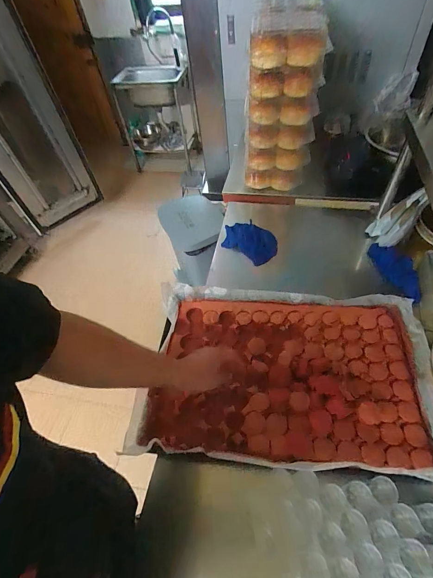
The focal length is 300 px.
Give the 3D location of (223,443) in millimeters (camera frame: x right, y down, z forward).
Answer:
(15, 314, 592)

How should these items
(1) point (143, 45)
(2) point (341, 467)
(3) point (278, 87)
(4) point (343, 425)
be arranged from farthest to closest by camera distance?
(1) point (143, 45)
(3) point (278, 87)
(4) point (343, 425)
(2) point (341, 467)

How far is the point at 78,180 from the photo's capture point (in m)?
2.11

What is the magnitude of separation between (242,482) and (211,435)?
4.09 inches

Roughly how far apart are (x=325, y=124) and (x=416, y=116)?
502mm

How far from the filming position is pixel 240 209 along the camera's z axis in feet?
3.63

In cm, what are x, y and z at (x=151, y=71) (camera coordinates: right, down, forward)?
(-49.2, -165.4, 232.0)

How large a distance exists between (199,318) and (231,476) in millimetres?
361

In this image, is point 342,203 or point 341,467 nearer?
point 341,467

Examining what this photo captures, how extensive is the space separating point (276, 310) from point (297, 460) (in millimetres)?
344

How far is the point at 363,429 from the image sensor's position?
57.0cm

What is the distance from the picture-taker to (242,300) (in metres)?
0.78

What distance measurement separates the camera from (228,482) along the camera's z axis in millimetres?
552

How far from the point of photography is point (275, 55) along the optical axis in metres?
0.78

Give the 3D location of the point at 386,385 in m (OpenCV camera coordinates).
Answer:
(0.368, 0.210, 0.619)

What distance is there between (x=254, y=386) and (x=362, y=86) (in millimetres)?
1215

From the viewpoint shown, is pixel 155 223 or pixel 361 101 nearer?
pixel 361 101

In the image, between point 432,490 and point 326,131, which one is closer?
point 432,490

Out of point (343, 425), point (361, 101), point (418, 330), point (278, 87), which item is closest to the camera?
point (343, 425)

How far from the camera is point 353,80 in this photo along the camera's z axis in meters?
1.13

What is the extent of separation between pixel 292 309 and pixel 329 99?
0.93 metres

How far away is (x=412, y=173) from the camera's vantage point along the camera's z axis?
2.729ft

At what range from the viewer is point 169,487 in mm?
570
